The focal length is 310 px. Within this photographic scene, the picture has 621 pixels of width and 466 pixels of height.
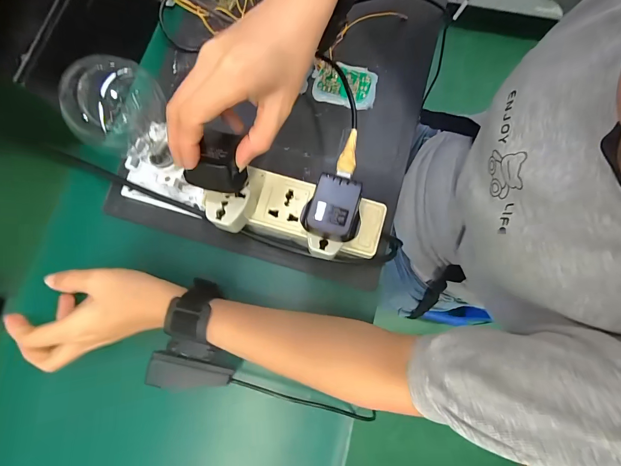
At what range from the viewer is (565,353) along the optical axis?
0.18 metres

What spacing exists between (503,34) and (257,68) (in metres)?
1.35

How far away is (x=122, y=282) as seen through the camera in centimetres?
26.4

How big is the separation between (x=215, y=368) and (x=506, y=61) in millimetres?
1398

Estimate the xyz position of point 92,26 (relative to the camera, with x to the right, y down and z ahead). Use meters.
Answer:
(-0.297, -0.280, 0.428)

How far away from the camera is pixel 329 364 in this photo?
25.5 cm

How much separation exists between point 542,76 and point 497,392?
0.23m

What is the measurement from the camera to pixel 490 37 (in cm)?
113.7

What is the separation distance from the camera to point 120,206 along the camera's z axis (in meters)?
0.32

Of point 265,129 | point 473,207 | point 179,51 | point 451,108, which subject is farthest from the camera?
point 451,108

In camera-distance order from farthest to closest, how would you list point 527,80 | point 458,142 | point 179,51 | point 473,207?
point 458,142 → point 179,51 → point 473,207 → point 527,80

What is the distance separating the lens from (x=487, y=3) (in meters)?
1.07

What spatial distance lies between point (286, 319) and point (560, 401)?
19.2 cm

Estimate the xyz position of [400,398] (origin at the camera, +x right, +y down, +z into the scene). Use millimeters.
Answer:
(70, 129, 246)

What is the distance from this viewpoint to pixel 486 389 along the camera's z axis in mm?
196

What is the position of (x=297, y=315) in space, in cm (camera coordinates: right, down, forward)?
(-1.1, 7.5, 28.6)

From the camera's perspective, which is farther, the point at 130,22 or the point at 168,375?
the point at 130,22

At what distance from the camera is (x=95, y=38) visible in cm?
44.3

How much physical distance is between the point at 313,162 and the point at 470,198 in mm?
166

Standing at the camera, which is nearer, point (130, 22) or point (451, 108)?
point (130, 22)

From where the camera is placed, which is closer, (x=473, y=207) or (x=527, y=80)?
(x=527, y=80)

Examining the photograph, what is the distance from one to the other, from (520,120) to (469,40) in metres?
1.14

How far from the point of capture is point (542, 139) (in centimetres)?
24.1
